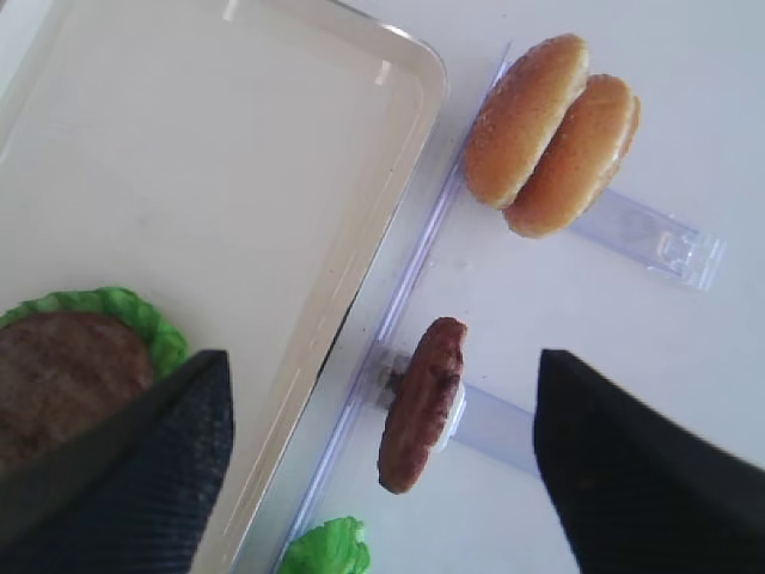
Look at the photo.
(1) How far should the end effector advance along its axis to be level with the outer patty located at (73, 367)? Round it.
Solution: 16 cm
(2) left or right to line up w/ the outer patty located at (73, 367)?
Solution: left
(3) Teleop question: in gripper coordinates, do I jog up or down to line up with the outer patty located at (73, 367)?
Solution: down
